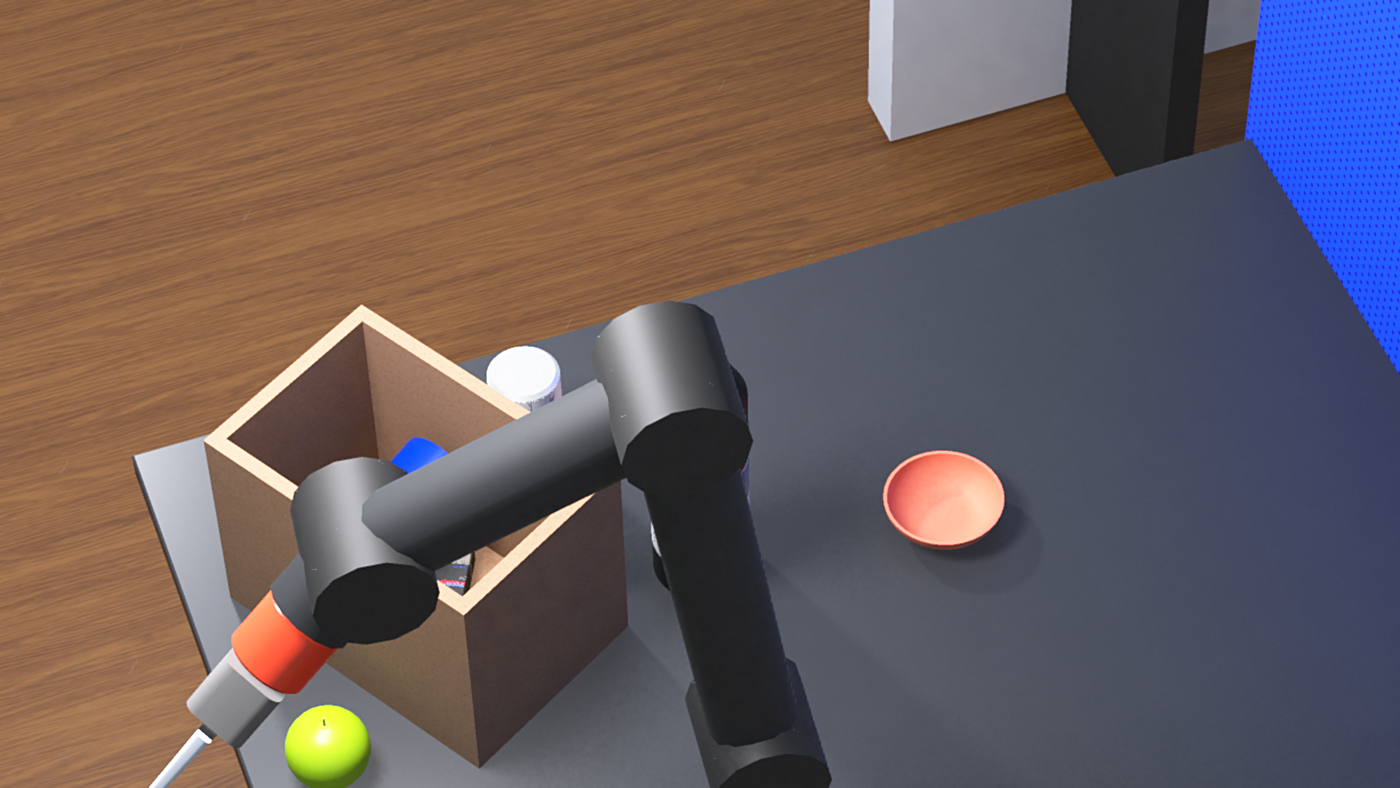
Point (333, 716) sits 3.57 m from the camera.
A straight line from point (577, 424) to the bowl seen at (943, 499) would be 0.80 m long.
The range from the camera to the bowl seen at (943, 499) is 3.79 m.
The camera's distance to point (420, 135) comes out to 5.42 m.
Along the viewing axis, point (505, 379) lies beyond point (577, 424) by 0.68 m.
